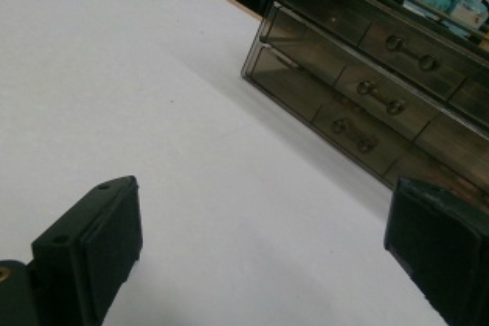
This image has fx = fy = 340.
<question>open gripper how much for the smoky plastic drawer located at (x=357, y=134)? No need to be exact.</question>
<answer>3 centimeters.</answer>
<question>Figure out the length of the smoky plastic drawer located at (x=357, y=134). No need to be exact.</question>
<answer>7 centimeters.</answer>
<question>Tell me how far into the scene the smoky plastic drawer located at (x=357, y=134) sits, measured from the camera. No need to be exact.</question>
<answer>26 centimeters.</answer>
